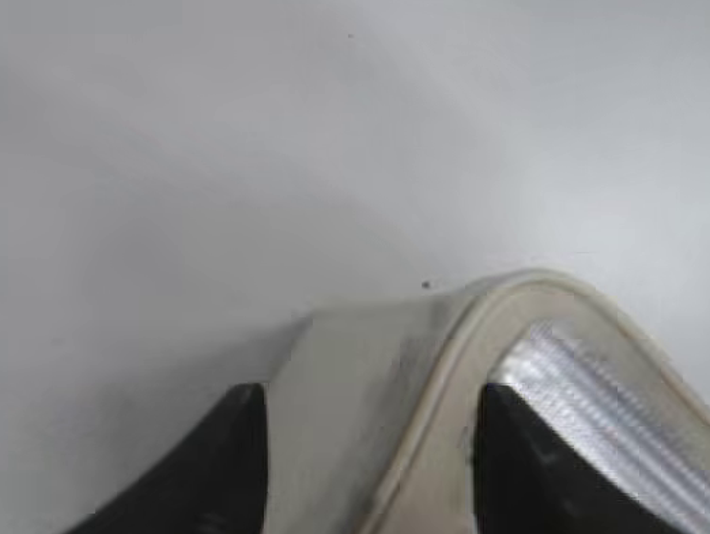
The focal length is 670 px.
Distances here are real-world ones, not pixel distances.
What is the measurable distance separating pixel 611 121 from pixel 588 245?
0.074 meters

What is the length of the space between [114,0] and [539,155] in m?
0.222

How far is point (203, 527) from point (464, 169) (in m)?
0.285

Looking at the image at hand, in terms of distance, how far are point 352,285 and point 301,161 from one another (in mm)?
63

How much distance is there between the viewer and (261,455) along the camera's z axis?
0.370 ft

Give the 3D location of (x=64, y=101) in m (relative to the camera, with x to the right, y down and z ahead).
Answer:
(-0.123, -0.070, 0.283)

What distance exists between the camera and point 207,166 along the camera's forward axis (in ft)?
0.986

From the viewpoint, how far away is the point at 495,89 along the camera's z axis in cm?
35.5

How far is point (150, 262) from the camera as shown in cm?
28.8

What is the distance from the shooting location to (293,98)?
0.318 meters

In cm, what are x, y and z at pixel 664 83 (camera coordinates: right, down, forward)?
(18.1, -10.7, 39.3)

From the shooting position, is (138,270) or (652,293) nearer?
(138,270)

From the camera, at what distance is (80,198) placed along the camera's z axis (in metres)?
0.281

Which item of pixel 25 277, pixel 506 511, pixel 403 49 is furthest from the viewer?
pixel 403 49

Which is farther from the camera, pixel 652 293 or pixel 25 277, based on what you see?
pixel 652 293

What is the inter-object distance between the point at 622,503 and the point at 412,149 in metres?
0.268

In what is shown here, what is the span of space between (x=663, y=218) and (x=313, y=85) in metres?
0.211

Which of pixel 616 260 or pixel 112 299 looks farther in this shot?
pixel 616 260

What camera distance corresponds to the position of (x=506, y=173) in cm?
35.1

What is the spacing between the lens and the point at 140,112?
293mm

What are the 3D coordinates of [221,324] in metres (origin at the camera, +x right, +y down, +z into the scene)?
(-0.059, 0.025, 0.294)

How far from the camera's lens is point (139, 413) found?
279 mm

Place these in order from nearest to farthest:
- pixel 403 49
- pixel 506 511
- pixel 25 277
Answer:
pixel 506 511 < pixel 25 277 < pixel 403 49
